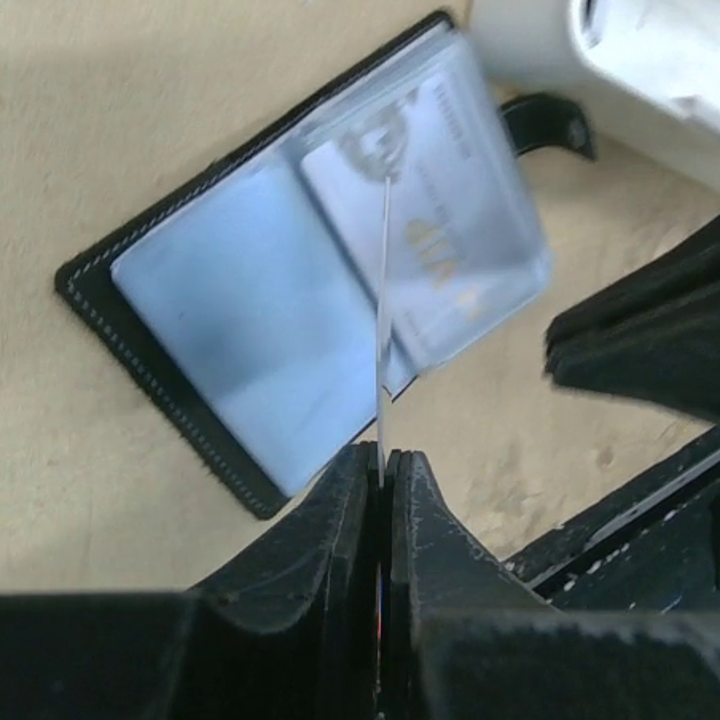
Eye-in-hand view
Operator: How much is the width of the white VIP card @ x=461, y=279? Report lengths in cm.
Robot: It measures about 5.8 cm.
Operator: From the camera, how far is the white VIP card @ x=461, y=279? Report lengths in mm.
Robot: I'd estimate 239 mm.
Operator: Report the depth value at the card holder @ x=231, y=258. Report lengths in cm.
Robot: Its depth is about 19.7 cm.
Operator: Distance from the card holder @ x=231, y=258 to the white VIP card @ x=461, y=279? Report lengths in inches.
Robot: They're about 3.2 in apart.
